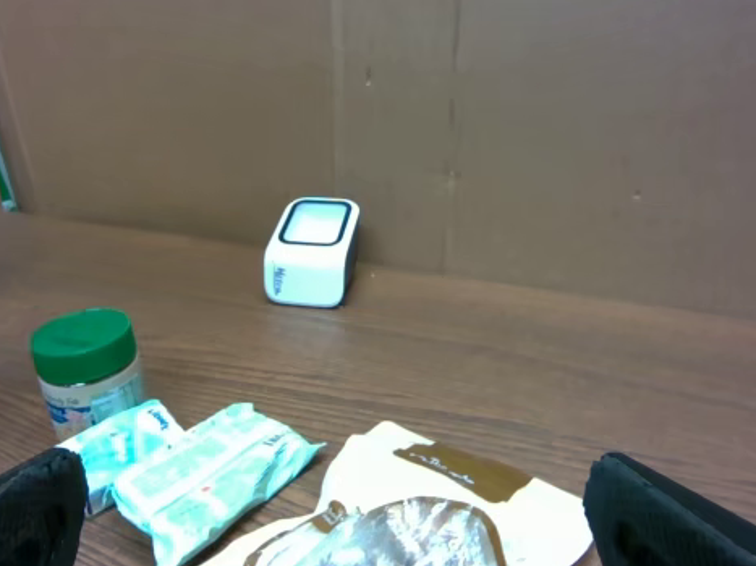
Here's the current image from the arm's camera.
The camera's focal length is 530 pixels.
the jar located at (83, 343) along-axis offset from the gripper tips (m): 0.228
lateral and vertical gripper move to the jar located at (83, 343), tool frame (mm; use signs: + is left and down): [173, 110]
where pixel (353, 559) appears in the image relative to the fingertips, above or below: below
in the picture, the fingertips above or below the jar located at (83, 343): below
